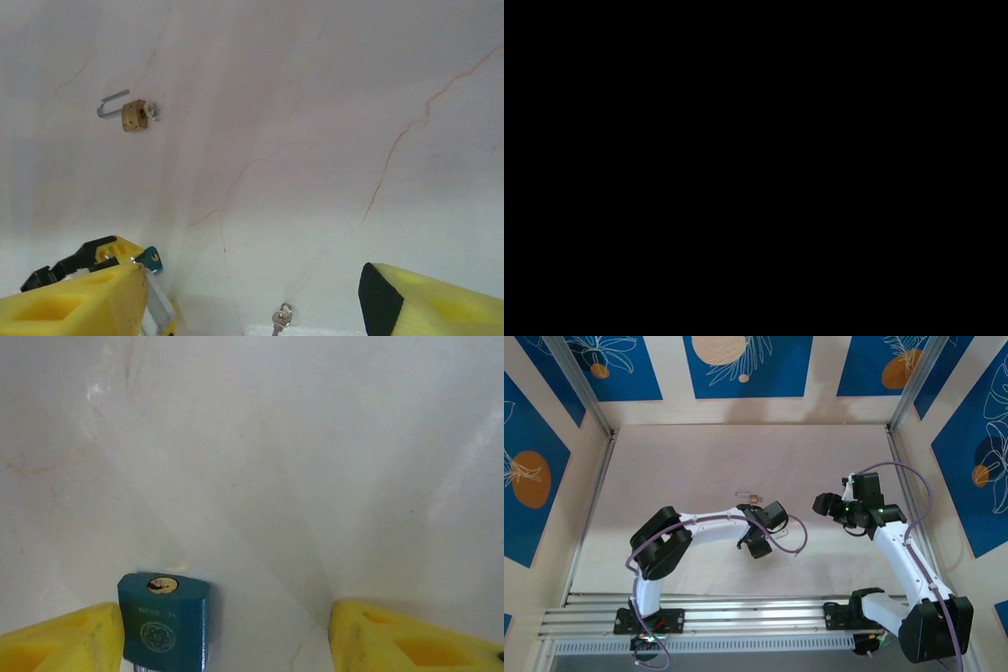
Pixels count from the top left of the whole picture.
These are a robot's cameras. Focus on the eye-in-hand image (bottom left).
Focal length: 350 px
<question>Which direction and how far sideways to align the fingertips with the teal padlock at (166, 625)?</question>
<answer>left by 1.6 cm</answer>
